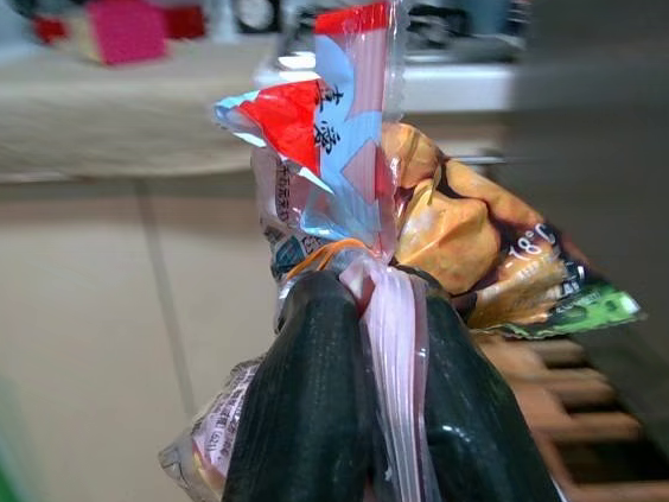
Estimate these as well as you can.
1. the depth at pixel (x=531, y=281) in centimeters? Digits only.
10.9
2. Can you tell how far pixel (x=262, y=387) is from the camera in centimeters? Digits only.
6.6
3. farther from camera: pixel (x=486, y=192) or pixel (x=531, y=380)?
pixel (x=531, y=380)
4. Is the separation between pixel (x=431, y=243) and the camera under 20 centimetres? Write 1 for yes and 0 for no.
1
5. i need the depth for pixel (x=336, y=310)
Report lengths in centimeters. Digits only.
7.2
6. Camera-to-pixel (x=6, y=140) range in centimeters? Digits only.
43.4
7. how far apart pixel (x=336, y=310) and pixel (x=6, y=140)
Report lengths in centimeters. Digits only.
48.8
